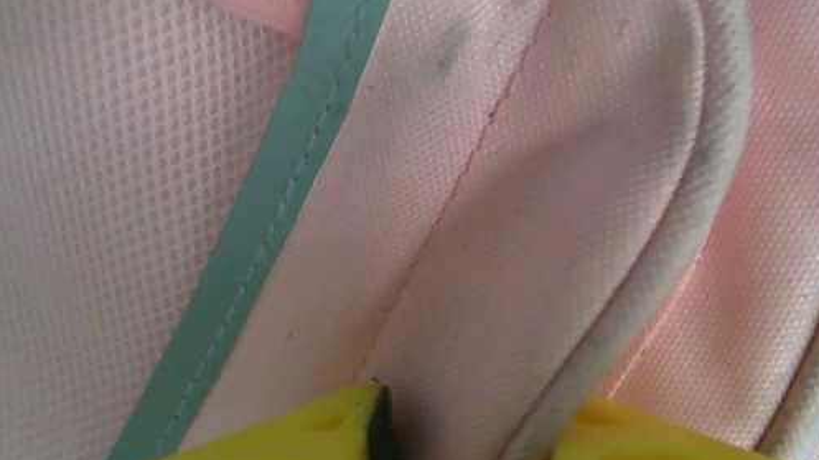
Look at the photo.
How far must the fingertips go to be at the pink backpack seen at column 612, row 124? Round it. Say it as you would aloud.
Five centimetres

